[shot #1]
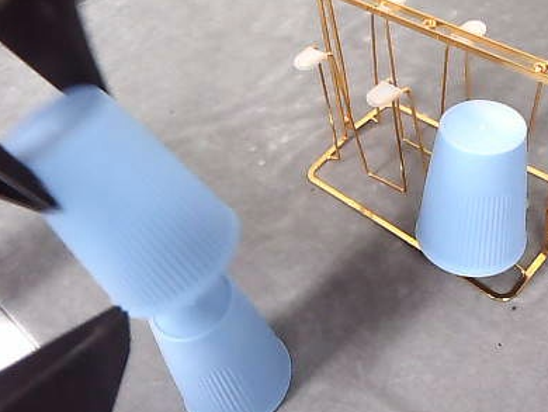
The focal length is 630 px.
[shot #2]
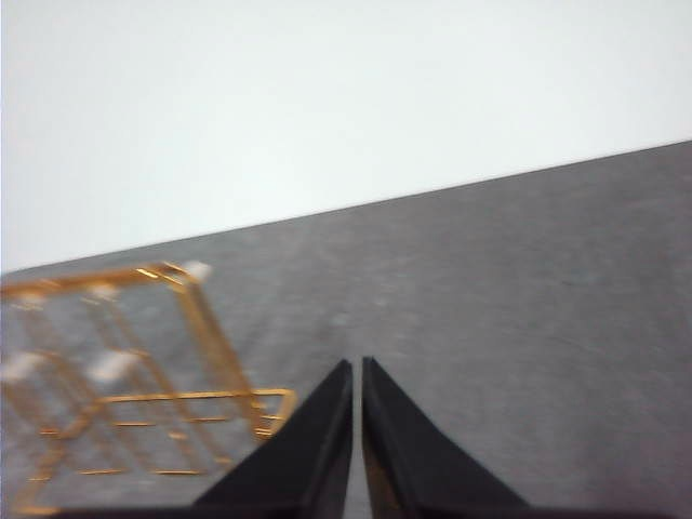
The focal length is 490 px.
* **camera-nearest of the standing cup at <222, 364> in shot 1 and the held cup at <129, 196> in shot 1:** The held cup.
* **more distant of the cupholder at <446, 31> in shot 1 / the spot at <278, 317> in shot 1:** The spot at <278, 317> in shot 1.
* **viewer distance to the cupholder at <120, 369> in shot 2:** 29.6 cm.
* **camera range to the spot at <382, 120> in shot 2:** 71.9 cm.
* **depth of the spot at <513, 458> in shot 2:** 33.0 cm.
